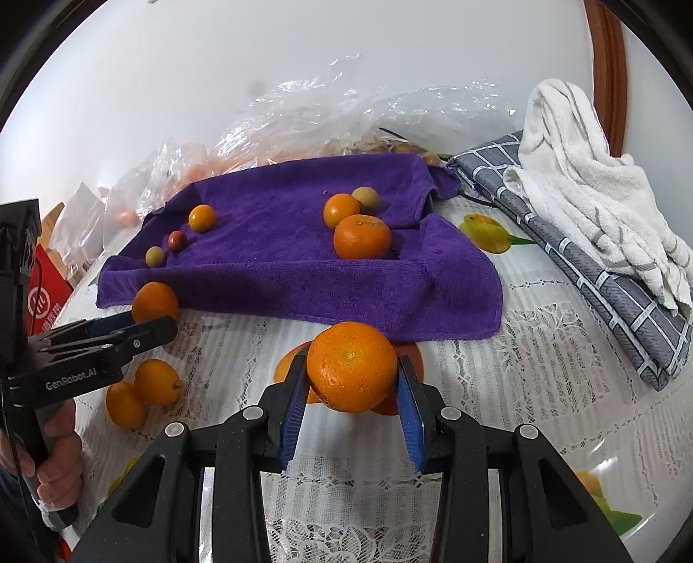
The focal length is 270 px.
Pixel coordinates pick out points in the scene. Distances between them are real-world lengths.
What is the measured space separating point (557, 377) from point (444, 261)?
99 mm

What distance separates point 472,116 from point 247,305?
0.319m

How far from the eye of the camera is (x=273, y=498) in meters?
0.097

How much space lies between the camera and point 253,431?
0.068 metres

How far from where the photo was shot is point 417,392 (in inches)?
3.43

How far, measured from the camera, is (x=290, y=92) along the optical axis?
0.305 m

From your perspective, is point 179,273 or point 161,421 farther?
point 179,273

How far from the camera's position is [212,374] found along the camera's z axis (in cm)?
14.9

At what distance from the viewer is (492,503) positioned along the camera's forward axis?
0.269 feet

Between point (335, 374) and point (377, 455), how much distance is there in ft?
0.162

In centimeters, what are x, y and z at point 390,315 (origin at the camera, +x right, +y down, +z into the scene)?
(2.2, 1.2, 14.6)

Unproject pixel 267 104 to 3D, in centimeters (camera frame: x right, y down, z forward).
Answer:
(-13.2, -29.8, 32.5)

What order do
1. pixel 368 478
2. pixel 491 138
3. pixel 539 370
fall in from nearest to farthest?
pixel 368 478 < pixel 539 370 < pixel 491 138

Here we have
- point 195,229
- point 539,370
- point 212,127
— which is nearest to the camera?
point 539,370

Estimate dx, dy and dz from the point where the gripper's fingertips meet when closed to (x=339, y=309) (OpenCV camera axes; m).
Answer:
(-0.008, -0.028, 0.030)

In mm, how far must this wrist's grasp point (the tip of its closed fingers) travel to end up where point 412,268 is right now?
60

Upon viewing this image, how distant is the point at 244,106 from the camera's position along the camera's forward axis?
0.342 m

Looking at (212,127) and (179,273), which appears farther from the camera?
(212,127)

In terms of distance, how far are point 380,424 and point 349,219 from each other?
0.445 ft

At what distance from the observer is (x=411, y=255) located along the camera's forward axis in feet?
0.614

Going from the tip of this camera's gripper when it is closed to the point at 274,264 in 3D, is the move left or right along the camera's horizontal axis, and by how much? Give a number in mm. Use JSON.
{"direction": "left", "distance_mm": 47}

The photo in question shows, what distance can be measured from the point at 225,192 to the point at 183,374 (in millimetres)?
268

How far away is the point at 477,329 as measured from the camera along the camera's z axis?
0.473 ft

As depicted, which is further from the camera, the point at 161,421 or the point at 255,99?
the point at 255,99

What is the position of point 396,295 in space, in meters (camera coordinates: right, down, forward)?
(0.025, 0.000, 0.143)

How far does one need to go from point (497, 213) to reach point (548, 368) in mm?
177

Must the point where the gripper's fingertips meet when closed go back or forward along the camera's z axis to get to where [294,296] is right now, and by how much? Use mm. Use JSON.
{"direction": "forward", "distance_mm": 33}
